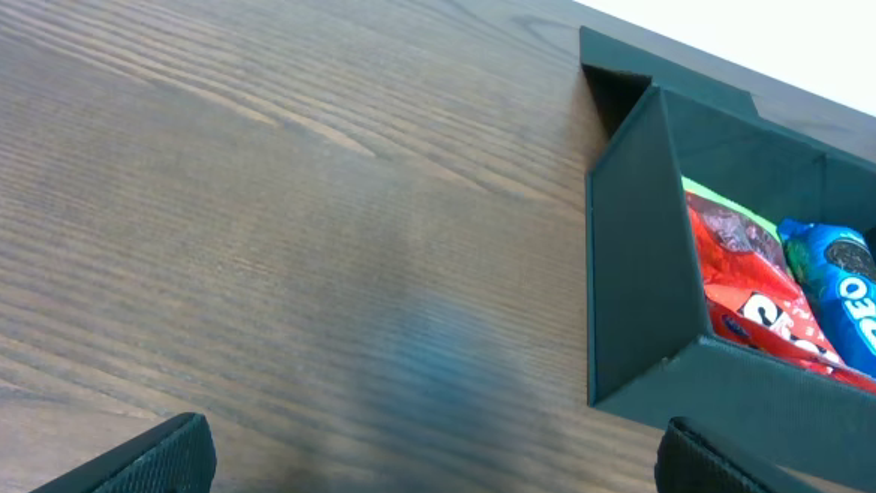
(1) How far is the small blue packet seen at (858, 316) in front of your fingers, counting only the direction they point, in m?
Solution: 0.166 meters.
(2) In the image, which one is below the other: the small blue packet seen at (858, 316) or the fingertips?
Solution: The fingertips.
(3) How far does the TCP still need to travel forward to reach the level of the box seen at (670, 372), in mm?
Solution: 91 millimeters.
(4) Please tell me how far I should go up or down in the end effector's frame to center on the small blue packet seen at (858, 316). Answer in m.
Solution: Down: 0.073 meters.
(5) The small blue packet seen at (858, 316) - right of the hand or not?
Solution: Yes.
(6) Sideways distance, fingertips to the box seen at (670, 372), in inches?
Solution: Right: 3.9 inches.
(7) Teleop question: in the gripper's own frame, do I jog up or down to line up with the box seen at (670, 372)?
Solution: Down.
